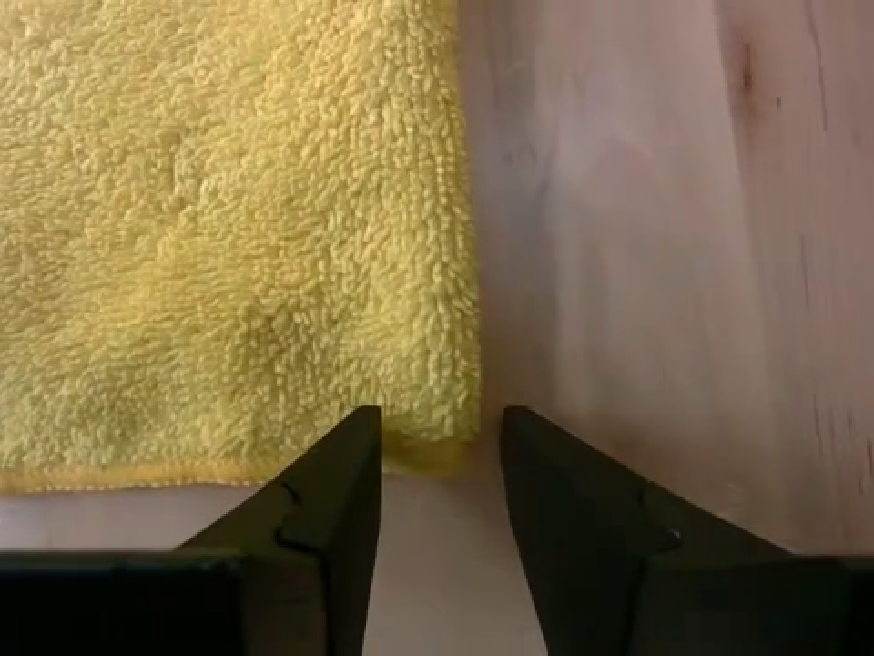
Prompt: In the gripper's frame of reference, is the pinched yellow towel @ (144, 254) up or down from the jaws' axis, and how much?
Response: Nudge it 0.030m up.

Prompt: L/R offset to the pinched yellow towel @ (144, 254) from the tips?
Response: 0.062m left, more or less.

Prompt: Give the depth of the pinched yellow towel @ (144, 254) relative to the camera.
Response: I'd estimate 0.119m.

